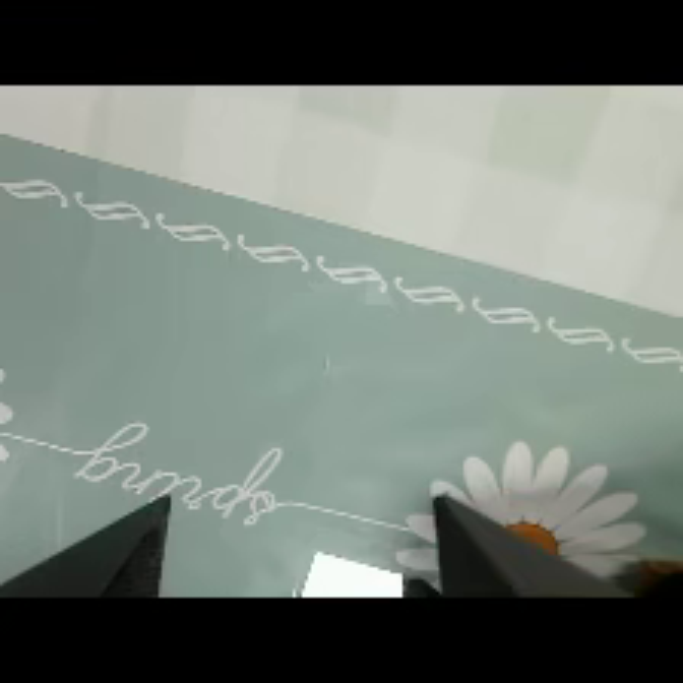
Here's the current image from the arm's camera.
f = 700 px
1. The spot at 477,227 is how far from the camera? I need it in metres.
0.303
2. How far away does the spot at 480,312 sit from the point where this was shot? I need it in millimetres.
317
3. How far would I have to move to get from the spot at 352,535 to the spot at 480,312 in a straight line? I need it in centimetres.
12.9
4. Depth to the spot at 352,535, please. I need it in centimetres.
35.7
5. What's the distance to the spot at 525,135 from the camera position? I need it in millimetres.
290
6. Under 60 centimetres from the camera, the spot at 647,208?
yes
